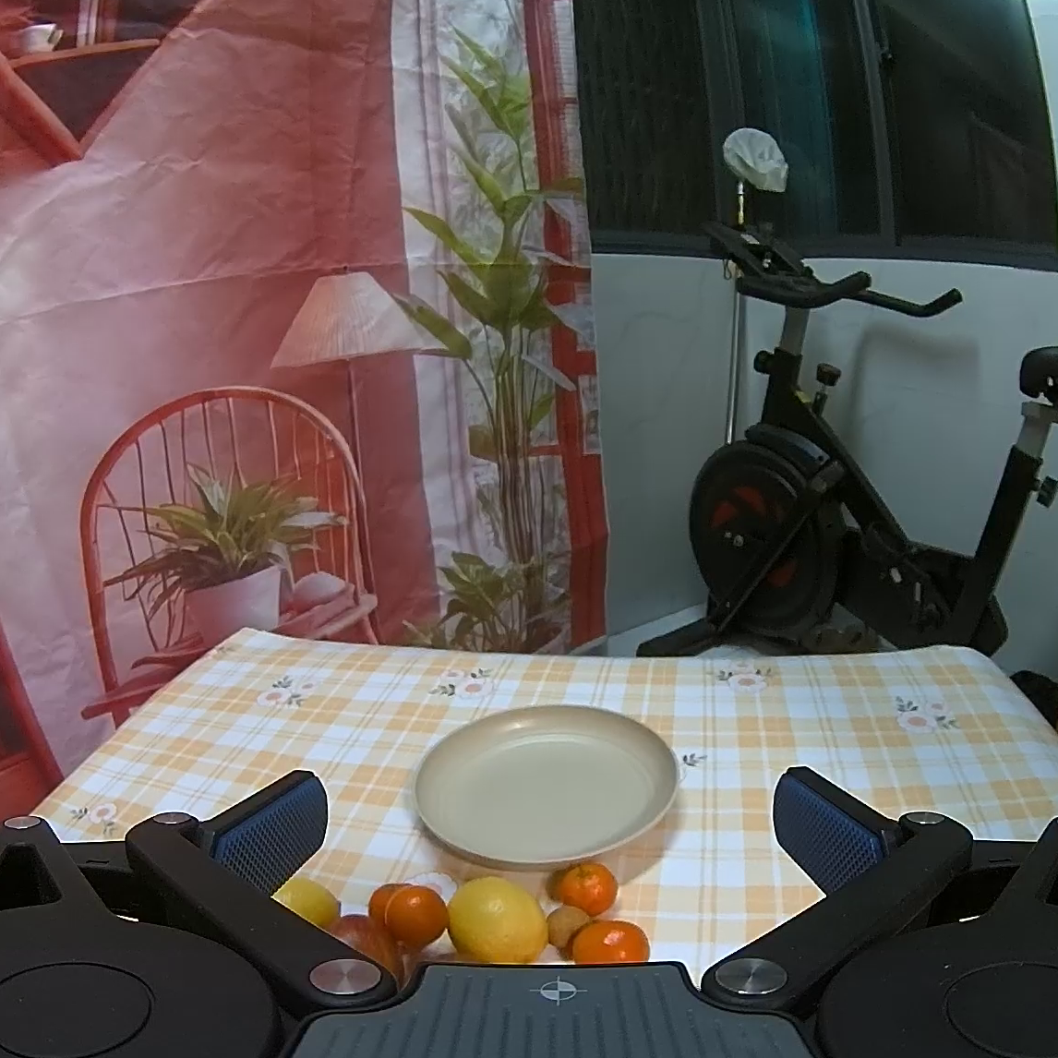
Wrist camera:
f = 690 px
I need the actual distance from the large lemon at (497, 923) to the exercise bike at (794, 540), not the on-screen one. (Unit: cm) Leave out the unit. 130.0
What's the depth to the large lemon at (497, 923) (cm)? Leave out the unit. 35.1
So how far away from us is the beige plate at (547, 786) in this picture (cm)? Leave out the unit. 52.6
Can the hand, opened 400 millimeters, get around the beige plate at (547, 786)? Yes.
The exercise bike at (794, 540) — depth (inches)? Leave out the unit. 57.8
